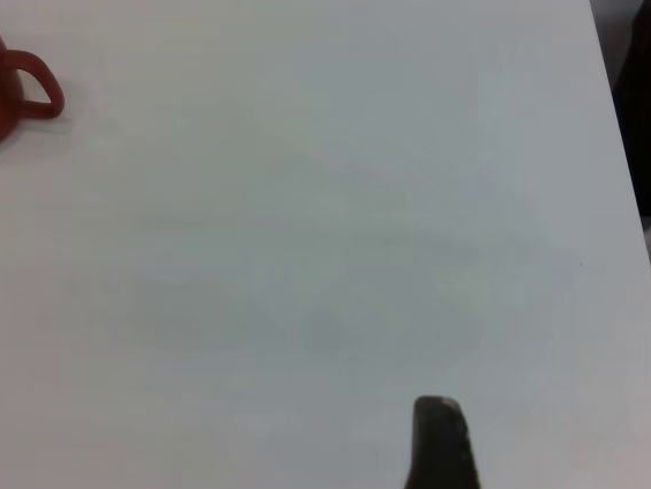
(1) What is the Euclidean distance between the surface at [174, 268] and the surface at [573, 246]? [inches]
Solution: 12.5 inches.
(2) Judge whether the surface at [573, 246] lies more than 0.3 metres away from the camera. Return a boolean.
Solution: True
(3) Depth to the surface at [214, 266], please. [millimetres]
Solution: 532 millimetres.
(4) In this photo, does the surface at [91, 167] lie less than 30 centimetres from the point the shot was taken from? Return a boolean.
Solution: False
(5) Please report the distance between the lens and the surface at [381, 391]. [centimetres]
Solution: 49.3 centimetres.
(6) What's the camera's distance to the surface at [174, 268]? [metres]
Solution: 0.527 metres.
